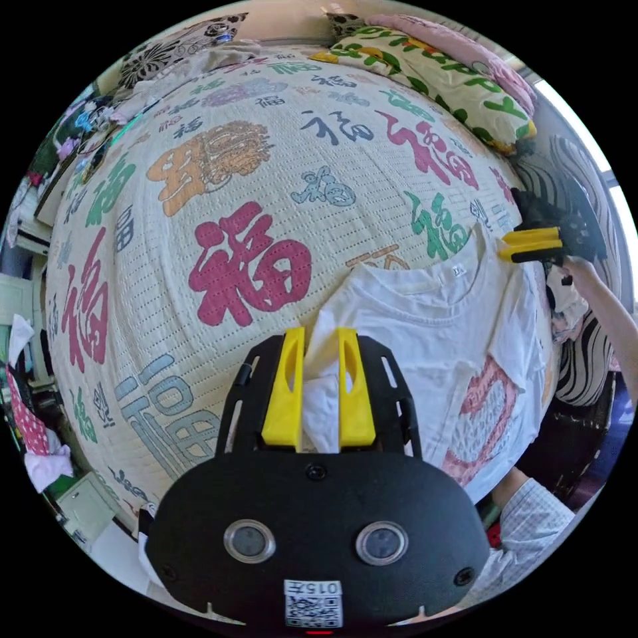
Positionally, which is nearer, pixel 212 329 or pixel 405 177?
pixel 212 329

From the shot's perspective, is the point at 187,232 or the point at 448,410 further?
the point at 448,410

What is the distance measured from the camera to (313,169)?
20.0 cm

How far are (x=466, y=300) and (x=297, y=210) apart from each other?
10.22 inches

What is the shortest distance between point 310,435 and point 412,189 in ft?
1.166

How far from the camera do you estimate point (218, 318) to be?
0.592 feet

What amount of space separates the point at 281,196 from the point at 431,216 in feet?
0.693

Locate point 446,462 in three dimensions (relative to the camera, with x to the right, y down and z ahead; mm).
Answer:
(208, 229, 219)

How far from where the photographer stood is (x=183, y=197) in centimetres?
17.6

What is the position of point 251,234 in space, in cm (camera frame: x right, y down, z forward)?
(-8.1, -10.3, 18.9)

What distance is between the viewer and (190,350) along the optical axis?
0.172 meters

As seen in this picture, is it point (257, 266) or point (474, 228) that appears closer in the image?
point (257, 266)

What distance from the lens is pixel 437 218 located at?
0.220 metres

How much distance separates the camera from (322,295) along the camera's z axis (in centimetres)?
19.9

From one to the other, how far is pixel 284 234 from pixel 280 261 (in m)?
0.034

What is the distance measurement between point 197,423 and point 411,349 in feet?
0.891

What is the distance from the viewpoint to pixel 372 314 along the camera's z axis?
20.3 cm

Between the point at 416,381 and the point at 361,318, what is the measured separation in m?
0.107

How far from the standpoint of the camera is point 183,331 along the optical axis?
0.170m

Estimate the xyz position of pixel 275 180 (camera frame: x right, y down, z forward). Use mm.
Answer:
(-61, -186, 194)

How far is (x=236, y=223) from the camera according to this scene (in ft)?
0.613
